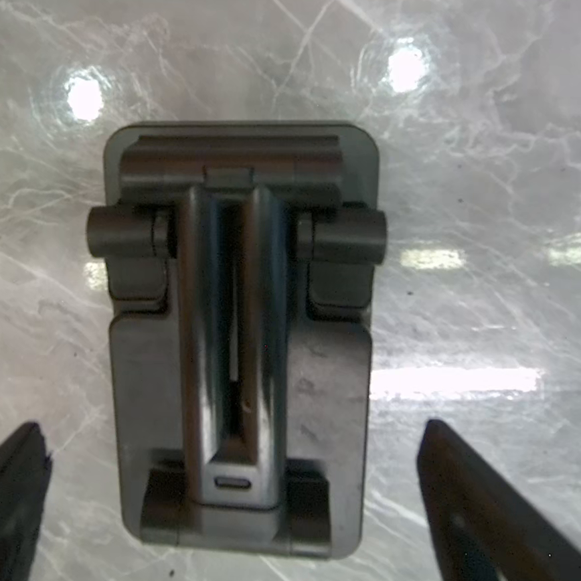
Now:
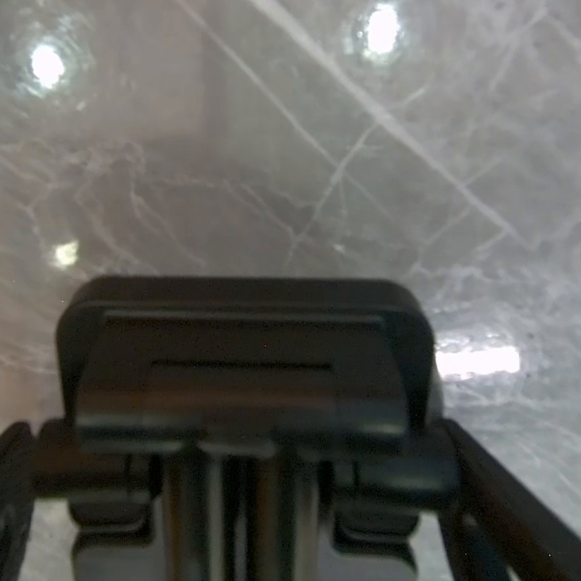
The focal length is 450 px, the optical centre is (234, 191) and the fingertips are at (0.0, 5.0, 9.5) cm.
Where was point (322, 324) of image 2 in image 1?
[293, 137]
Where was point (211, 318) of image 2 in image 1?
[214, 134]
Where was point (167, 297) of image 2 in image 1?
[183, 125]
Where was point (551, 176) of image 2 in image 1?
[464, 34]
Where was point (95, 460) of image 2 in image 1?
[130, 227]
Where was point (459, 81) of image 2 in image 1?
out of view
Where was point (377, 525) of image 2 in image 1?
[338, 300]
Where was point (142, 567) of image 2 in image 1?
[160, 337]
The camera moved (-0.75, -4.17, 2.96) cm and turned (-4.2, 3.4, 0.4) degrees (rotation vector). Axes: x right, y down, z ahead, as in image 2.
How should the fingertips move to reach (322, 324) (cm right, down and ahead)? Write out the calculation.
In image 1: (293, 137)
Lens distortion: small
Without the rotation = (293, 137) rotated by (4.2, -3.4, -0.4) degrees = (266, 103)
Disparity in y = 103 − 324 = -221 px
Pixels from centre = 103 − 191 = -88 px
Depth = (focal length × move down − pixels from centre × move ahead) / disparity = (450 × (-4.17) − (-88) × 2.96) / (-221) = (-1876.5 − (-260.48)) / (-221) = -1616.02 / (-221) = 7.3 cm
Right of the camera ≈ 1.4 cm
Down from the camera ≈ 2.0 cm
From the fingertips = (right, down, depth) − fingertips = (1.4, 2.0, 7.3) − (0.0, 5.0, 9.5) = (1.4, -3.0, -2.2) cm
Would closing now pinch that exact spot? no
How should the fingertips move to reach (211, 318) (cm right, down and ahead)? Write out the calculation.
In image 1: (214, 134)
Lens distortion: small
Without the rotation = (214, 134) rotated by (4.2, -3.4, -0.4) degrees = (186, 100)
Disparity in y = 100 − 318 = -218 px
Pixels from centre = 100 − 191 = -91 px
Depth = (focal length × move down − pixels from centre × move ahead) / disparity = (450 × (-4.17) − (-91) × 2.96) / (-218) = (-1876.5 − (-269.36)) / (-218) = -1607.14 / (-218) = 7.4 cm
Right of the camera = (x − centre x) × depth / focal length = (211 − 234) × 7.4 / 450 = -0.4 cm
Down from the camera = (y − centre y) × depth / focal length = (318 − 191) × 7.4 / 450 = 2.1 cm
From the fingertips = (right, down, depth) − fingertips = (-0.4, 2.1, 7.4) − (0.0, 5.0, 9.5) = (-0.4, -2.9, -2.1) cm
Would closing now pinch that exact spot? no
